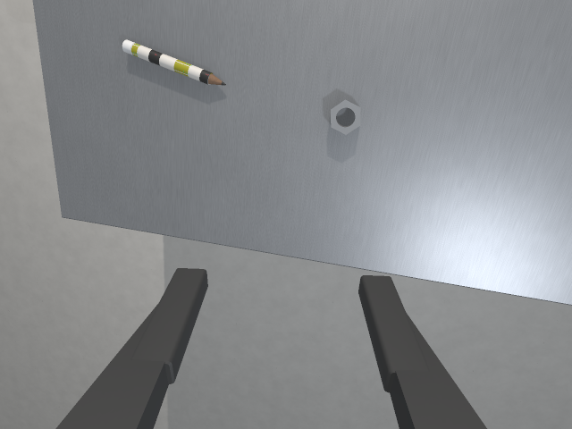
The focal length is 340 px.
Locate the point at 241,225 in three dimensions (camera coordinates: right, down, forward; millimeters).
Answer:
(-47, 12, 359)

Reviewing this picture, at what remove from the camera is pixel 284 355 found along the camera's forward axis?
1.484 m

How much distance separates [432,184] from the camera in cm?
31.2

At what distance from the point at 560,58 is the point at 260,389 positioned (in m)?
1.643

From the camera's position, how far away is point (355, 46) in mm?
286

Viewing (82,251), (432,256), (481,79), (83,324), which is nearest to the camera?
(481,79)

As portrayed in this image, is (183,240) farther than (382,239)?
Yes

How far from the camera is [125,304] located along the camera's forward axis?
60.89 inches

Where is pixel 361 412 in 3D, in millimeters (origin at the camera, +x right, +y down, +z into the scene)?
(339, 888, 1513)

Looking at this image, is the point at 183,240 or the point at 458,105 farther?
the point at 183,240

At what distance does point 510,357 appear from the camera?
129.9 centimetres

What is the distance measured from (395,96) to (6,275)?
1.992 meters

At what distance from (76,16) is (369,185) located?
0.320 meters

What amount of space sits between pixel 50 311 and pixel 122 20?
70.35 inches

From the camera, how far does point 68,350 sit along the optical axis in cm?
171.1

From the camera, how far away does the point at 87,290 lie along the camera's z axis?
1560 mm

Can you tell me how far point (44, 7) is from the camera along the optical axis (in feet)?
1.052

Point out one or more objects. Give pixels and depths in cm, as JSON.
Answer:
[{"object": "marker", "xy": [171, 63], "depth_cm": 30.6}, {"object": "nut", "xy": [348, 128], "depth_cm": 29.5}]
